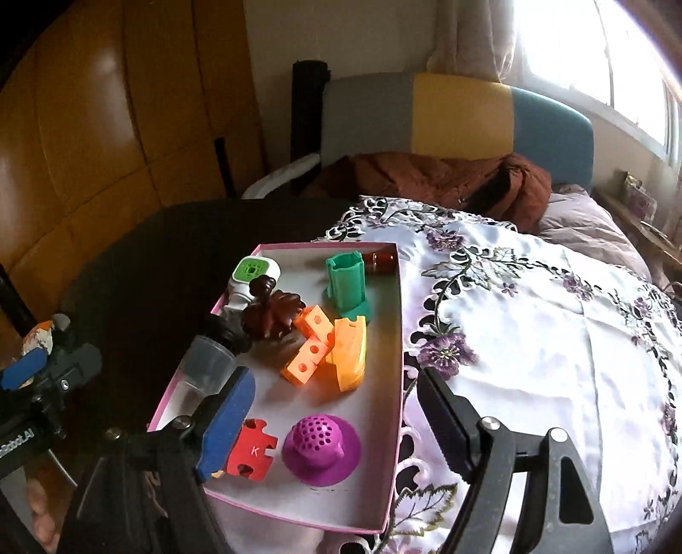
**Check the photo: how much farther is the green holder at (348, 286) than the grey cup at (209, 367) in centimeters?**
6.0 cm

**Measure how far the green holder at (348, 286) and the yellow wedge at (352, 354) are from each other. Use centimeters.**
7.4 cm

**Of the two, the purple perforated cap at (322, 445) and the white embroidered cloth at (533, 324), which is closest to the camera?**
the purple perforated cap

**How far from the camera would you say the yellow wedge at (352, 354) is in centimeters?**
20.3 cm

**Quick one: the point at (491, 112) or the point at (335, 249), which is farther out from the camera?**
the point at (491, 112)

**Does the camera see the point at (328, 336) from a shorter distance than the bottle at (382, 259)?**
yes

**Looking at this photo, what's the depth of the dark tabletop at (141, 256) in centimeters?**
46.4 cm

